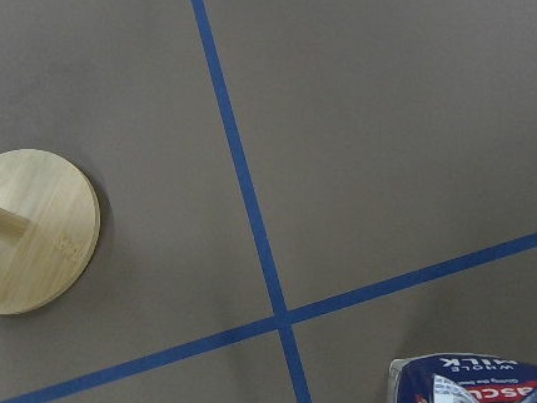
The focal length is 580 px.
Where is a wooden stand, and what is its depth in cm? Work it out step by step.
Pixel: (16, 227)
Edges: (16, 150), (16, 313)
Apparent size = 313 - 150 = 163 px
Actual size: about 12.7 cm
Depth = focal length * actual size / apparent size = 580 * 12.7 / 163 = 45.2 cm
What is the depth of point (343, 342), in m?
0.421
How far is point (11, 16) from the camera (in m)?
0.519
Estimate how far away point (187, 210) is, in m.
0.456
